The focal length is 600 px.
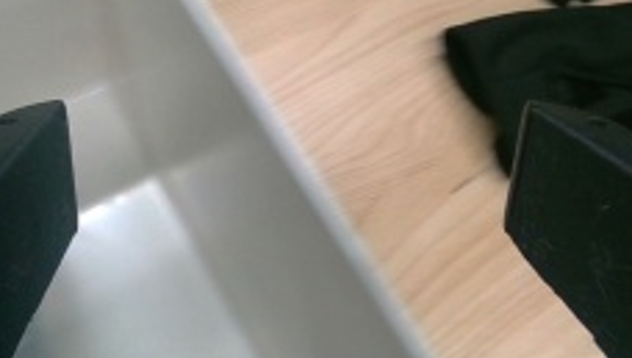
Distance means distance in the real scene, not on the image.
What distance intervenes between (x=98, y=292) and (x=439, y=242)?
0.518ft

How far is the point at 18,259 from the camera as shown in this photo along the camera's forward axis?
0.08 metres

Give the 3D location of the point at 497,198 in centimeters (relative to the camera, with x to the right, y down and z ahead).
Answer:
(9.0, 0.9, 31.3)

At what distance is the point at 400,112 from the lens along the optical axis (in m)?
0.32

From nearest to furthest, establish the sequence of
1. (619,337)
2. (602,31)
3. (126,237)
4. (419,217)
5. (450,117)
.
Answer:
(619,337) < (126,237) < (419,217) < (450,117) < (602,31)

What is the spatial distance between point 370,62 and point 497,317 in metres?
0.14

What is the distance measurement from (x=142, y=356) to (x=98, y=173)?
8.3 cm

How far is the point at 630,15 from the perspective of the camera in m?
0.36

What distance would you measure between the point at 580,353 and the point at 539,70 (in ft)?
0.47

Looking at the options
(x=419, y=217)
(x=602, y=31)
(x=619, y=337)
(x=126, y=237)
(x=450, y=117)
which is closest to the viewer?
(x=619, y=337)

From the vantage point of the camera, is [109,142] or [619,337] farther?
[109,142]

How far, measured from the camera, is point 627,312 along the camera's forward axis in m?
0.08

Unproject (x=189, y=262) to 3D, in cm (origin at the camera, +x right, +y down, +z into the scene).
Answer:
(-5.5, 3.6, 25.8)

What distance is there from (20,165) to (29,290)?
0.059 ft

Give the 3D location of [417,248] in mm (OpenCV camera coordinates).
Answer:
(46, 32, 291)

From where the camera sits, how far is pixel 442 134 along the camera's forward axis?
321 millimetres

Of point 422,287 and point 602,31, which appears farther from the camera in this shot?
point 602,31

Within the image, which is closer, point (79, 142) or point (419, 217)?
point (79, 142)

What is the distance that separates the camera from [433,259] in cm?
29.1

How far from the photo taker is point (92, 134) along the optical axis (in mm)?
269

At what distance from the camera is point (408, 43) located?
343 mm

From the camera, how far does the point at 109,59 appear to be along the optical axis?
0.864ft

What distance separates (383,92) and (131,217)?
14.8 centimetres
